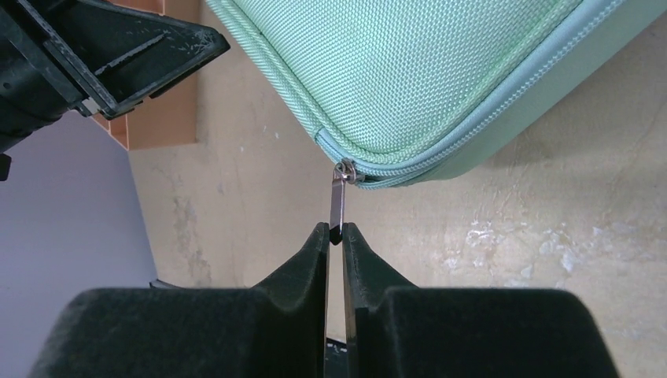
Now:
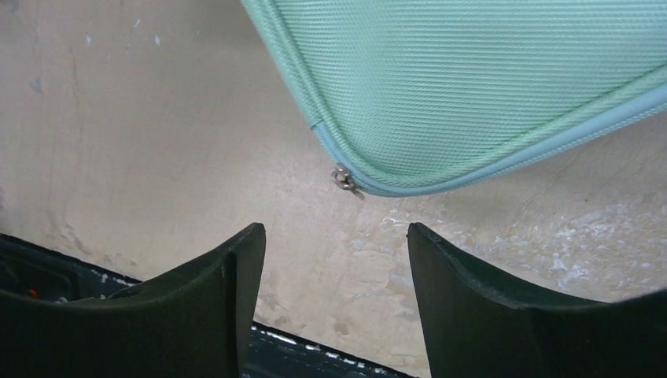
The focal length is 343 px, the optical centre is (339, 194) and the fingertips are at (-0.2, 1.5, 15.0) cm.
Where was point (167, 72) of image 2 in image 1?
[286, 154]
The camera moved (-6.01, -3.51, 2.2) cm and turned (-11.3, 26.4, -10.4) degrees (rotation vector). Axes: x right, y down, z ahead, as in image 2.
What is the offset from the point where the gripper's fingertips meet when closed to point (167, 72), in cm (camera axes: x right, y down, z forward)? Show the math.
In image 1: (286, 154)
Lens distortion: small
Without the rotation = (286, 154) rotated by (11.3, -26.4, 10.4) degrees = (108, 37)
Parallax in x = 108 - 167 = -59 px
Pixels from centre = 108 - 339 = -231 px
Depth = (focal length * move right - pixels from centre * move ahead) / parallax = (343 * (-6.01) - (-231) * 2.2) / (-59) = (-2061.43 - (-508.2)) / (-59) = -1553.23 / (-59) = 26.3 cm
Right of the camera ~ -13.4 cm
Down from the camera ~ -9.5 cm
From the fingertips = (right, down, depth) - fingertips = (-13.4, -9.5, 26.3) - (-0.2, 1.5, 15.0) = (-13.2, -11.0, 11.3) cm
Would closing now pinch that exact spot? no
